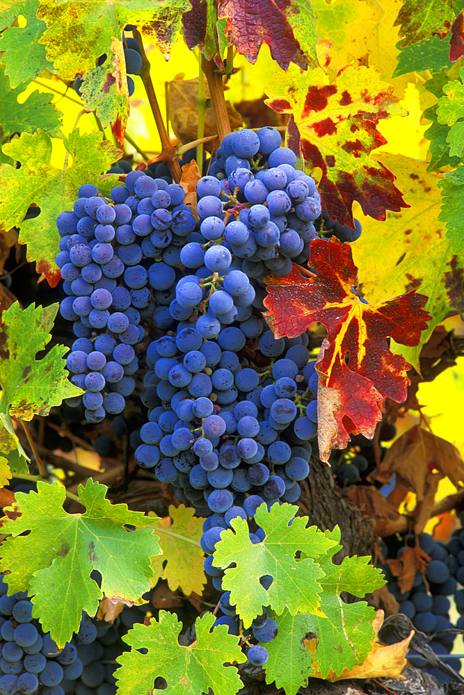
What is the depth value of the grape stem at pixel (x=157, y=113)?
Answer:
The distance between the camera and the grape stem at pixel (x=157, y=113) comes out to 49.7 centimetres.
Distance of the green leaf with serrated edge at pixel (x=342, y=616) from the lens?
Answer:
The distance between the lens and the green leaf with serrated edge at pixel (x=342, y=616) is 46.5 centimetres.
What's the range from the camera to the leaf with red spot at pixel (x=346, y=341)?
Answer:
Measured from the camera, the leaf with red spot at pixel (x=346, y=341) is 45.7 centimetres away.
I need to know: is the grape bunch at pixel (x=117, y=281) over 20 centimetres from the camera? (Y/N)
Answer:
Y
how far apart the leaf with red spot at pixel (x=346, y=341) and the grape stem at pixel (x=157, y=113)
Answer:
The estimated distance from the grape stem at pixel (x=157, y=113) to the leaf with red spot at pixel (x=346, y=341) is 18.1 centimetres.
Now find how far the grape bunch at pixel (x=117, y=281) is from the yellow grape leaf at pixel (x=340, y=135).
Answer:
The Euclidean distance from the yellow grape leaf at pixel (x=340, y=135) to the grape bunch at pixel (x=117, y=281) measures 15.7 centimetres.
